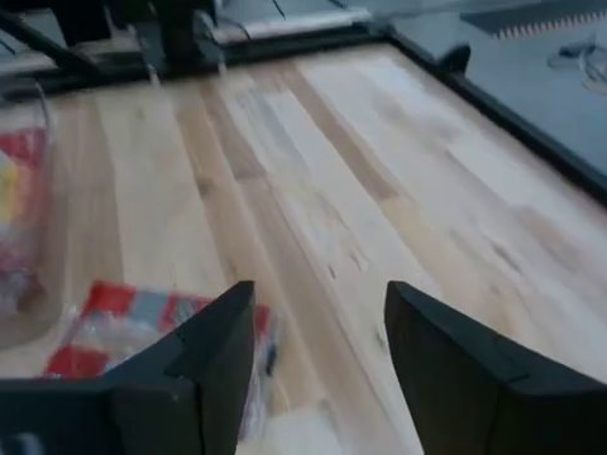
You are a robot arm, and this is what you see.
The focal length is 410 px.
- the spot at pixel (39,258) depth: 36.3 cm.
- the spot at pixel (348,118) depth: 56.2 cm.
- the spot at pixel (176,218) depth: 41.2 cm.
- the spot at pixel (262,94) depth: 60.6 cm.
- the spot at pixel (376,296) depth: 35.5 cm.
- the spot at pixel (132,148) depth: 50.0 cm.
